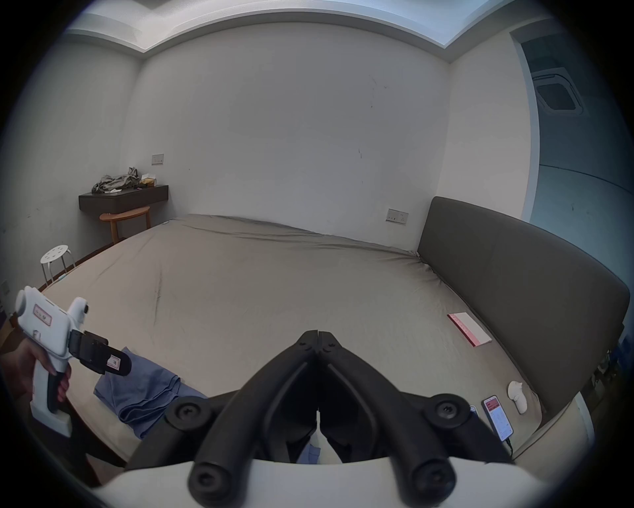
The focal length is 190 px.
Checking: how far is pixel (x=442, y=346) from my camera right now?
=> ~19.8 in
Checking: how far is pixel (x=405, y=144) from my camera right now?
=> ~45.6 in
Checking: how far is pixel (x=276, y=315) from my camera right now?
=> ~21.7 in
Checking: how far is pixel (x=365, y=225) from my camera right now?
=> ~55.4 in
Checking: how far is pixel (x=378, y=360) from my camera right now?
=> ~17.5 in
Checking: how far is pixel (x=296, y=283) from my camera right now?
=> ~29.0 in
